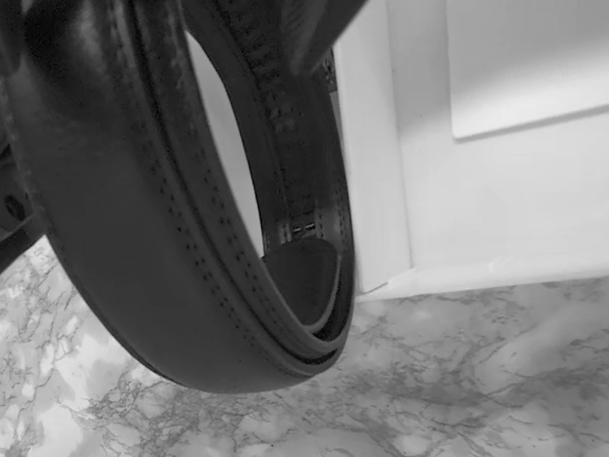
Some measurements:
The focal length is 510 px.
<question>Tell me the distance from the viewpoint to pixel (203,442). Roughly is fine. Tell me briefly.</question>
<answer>The camera sees pixel (203,442) at a depth of 32 cm.</answer>
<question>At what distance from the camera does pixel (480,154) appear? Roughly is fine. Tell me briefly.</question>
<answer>The distance between the lens and pixel (480,154) is 24 cm.</answer>
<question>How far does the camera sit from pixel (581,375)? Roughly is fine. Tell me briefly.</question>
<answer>The range from the camera to pixel (581,375) is 24 cm.</answer>
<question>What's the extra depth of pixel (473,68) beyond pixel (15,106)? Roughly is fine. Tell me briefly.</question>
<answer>Behind pixel (15,106), at a greater camera distance, sits pixel (473,68), by 15 cm.</answer>
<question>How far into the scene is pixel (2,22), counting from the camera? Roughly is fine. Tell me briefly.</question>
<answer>Relative to the camera, pixel (2,22) sits at a depth of 8 cm.</answer>
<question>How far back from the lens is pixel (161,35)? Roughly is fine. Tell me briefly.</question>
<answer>The camera sees pixel (161,35) at a depth of 9 cm.</answer>
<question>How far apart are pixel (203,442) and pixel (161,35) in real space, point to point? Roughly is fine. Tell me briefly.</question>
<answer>Taking depth into account, pixel (203,442) and pixel (161,35) are 28 cm apart.</answer>
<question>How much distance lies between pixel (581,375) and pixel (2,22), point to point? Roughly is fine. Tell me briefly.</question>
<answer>Pixel (581,375) and pixel (2,22) are 24 cm apart.</answer>
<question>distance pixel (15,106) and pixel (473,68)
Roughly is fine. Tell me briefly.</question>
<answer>A string stretched from pixel (15,106) to pixel (473,68) would measure 19 cm.</answer>
